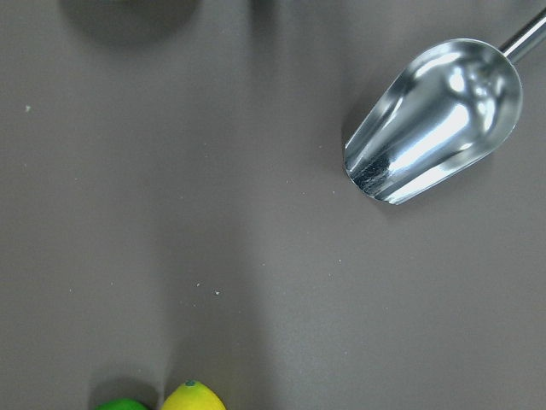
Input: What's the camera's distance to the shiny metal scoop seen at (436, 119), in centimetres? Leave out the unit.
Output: 32.5
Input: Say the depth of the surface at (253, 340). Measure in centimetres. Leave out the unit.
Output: 36.9
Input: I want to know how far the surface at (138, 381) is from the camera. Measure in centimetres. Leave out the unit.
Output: 37.6
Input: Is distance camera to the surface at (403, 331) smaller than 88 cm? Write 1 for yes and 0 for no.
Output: 1
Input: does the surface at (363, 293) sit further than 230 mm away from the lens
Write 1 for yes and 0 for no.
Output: 1
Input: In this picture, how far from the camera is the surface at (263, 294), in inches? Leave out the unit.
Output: 14.4
